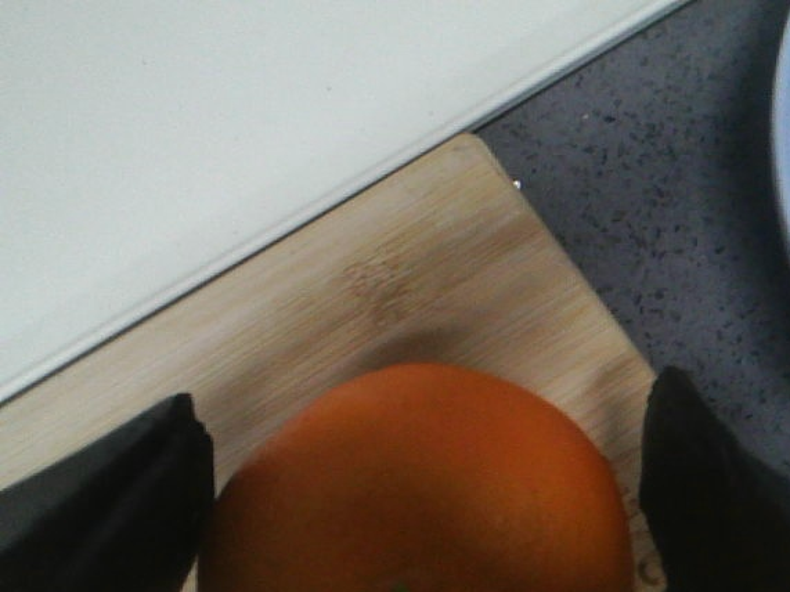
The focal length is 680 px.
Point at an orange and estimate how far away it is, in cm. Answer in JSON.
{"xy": [432, 518], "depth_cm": 9.9}
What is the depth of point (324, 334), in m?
0.165
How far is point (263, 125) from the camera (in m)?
0.194
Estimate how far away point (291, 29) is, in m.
0.201
